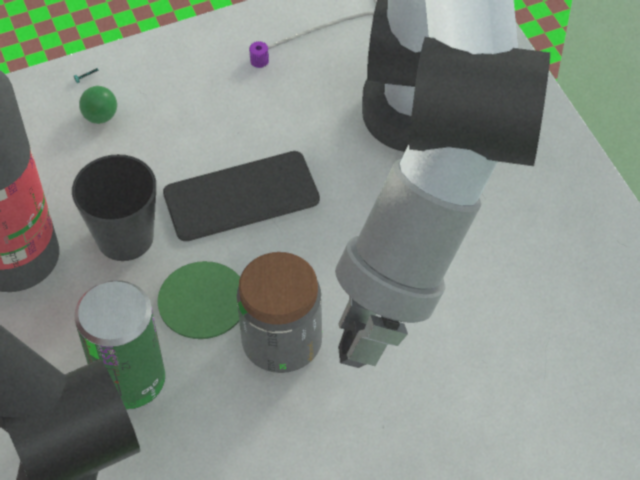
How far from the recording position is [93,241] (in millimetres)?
1371

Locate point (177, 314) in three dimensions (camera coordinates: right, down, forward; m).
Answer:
(-0.135, 0.071, 1.317)

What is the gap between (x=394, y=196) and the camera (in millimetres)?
1034

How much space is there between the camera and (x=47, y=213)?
1.307 meters

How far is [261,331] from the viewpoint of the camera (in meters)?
1.222

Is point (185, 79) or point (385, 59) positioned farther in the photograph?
point (185, 79)

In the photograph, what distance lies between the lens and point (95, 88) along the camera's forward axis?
1434 millimetres

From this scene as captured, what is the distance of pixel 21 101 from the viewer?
147.7 centimetres

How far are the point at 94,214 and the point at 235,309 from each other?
17.1cm

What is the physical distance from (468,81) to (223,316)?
42.9 centimetres

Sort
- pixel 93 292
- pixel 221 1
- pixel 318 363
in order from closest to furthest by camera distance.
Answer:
1. pixel 93 292
2. pixel 318 363
3. pixel 221 1

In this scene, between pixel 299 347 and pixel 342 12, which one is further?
pixel 342 12

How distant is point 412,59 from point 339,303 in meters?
0.245

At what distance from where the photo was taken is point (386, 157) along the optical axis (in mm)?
1427

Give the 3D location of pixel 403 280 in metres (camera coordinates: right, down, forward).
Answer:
(0.063, 0.031, 1.047)

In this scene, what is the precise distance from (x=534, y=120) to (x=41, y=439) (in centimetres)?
40.6

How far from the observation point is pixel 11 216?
4.093 ft
